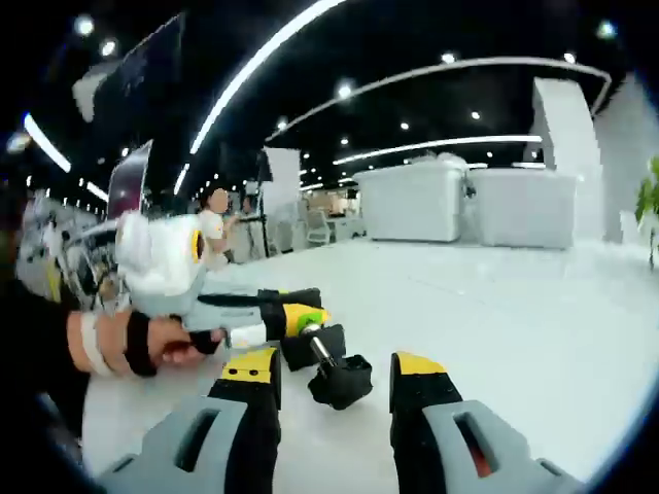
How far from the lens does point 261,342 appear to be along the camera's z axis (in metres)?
0.16

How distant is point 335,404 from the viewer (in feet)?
0.32

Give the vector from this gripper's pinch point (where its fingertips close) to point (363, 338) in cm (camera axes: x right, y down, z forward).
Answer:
(1.3, 3.5, 7.8)

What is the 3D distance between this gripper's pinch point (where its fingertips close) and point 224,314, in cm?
10.4

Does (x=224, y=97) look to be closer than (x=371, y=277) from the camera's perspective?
No

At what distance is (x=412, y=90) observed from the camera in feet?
8.91

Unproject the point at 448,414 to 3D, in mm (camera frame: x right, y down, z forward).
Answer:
(35, 53, 49)

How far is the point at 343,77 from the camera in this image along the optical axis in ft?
8.36

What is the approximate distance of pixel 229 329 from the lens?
0.465 ft

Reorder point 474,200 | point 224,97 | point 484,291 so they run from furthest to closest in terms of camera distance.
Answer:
point 224,97 → point 474,200 → point 484,291

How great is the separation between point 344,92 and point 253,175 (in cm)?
215.9

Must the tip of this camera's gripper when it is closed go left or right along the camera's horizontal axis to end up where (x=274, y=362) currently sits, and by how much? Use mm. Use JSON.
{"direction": "left", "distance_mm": 42}

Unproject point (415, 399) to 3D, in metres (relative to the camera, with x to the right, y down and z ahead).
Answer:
(0.027, 0.055, 0.062)

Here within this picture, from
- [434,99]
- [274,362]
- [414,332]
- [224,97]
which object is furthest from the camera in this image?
[434,99]

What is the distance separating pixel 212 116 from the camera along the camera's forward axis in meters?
2.55

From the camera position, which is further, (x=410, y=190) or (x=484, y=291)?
(x=410, y=190)

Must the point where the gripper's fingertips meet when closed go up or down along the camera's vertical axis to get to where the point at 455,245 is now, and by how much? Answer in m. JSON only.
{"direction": "up", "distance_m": 0.064}

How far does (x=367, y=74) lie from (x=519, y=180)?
10.177ft

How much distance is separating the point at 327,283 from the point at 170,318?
0.28m

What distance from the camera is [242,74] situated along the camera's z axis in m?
1.75

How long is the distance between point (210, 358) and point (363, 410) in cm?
15.5

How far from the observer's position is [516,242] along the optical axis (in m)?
0.51

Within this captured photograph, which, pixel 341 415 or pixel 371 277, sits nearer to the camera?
pixel 341 415

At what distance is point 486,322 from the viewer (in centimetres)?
18.8

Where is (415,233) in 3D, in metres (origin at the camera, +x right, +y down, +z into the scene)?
(0.272, -0.054, 0.752)

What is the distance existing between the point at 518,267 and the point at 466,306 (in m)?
0.24

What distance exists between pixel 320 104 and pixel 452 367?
4006 mm
